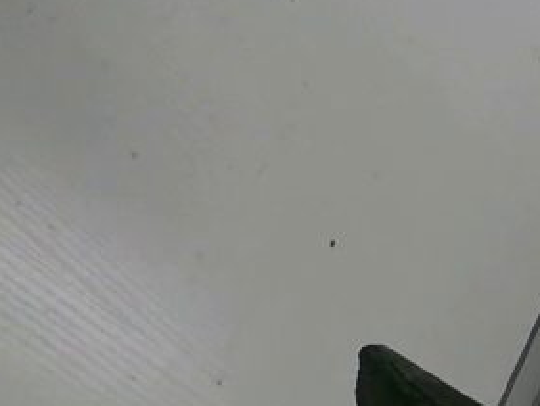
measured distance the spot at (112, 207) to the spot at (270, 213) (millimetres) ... 92
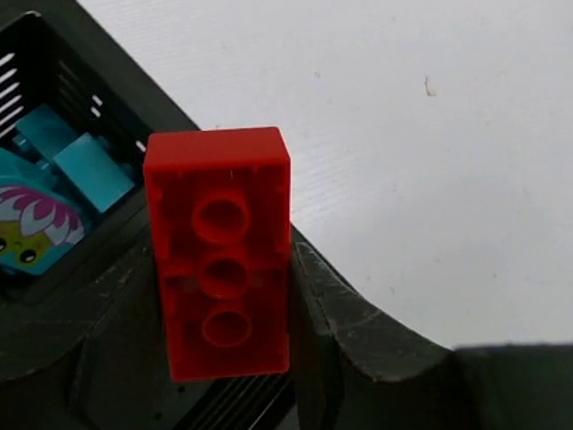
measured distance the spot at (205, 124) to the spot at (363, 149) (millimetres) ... 113
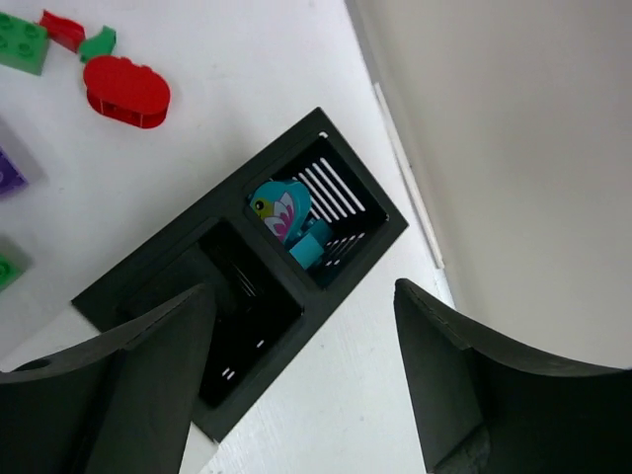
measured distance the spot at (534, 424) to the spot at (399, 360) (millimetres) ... 384
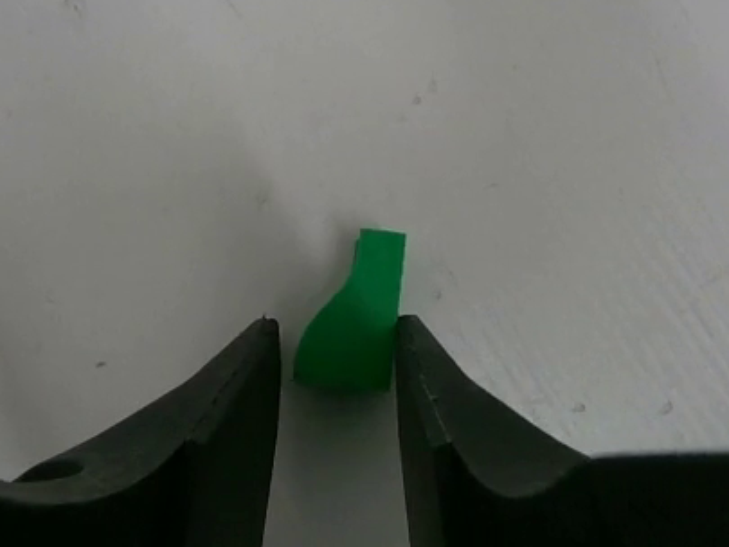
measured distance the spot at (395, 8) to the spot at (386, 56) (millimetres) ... 12
